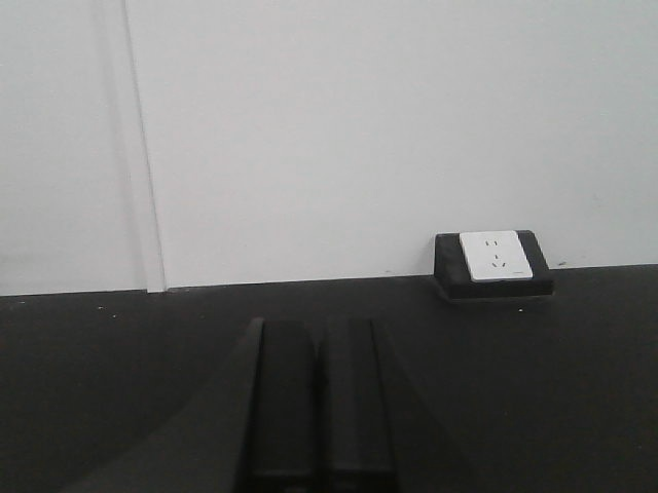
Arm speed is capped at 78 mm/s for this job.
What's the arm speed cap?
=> 78 mm/s
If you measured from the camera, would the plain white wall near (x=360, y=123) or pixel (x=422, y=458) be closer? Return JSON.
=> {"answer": "pixel (x=422, y=458)"}
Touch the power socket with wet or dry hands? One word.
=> Dry
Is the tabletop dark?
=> Yes, it's dark.
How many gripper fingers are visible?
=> There are two gripper fingers.
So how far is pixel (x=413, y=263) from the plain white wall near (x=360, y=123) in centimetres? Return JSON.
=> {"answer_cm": 23.0}
